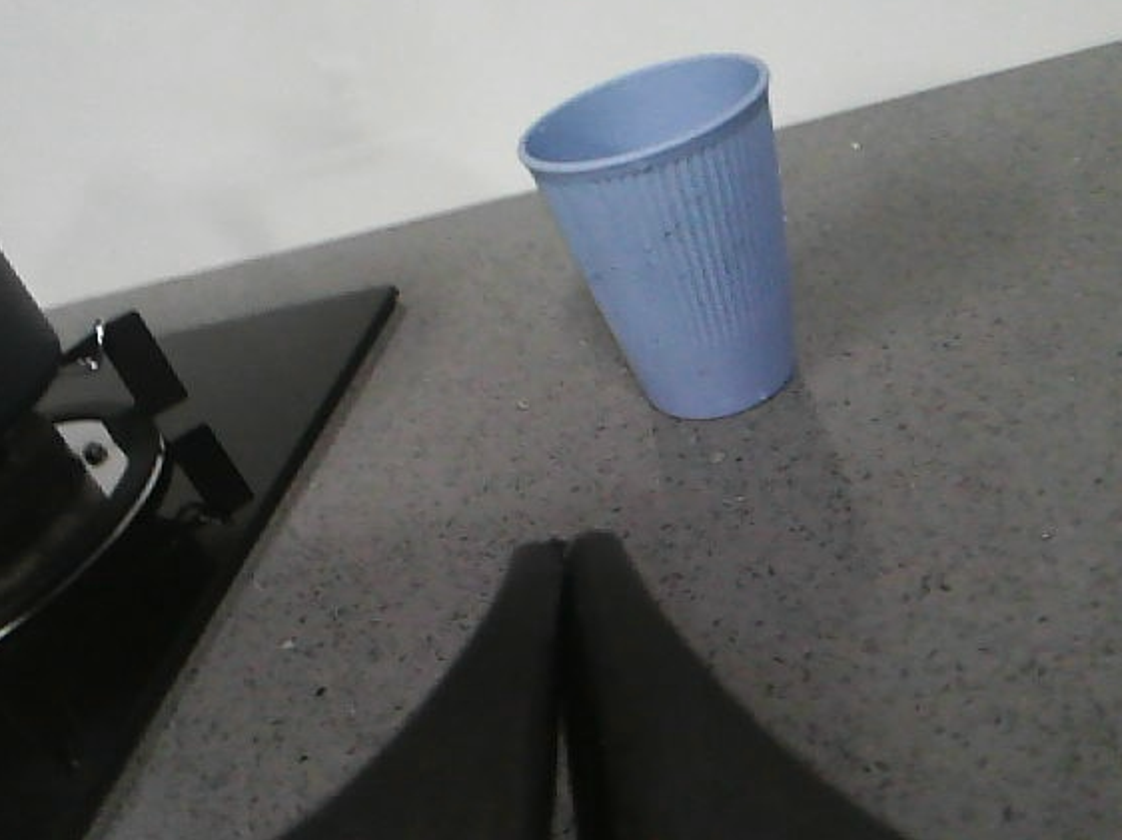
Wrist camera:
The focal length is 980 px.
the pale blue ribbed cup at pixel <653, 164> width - 2.7 inches
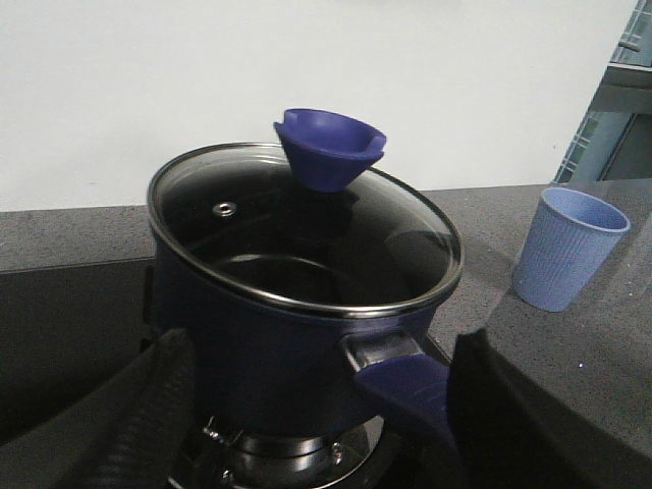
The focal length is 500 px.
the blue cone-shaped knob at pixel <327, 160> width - 1.8 inches
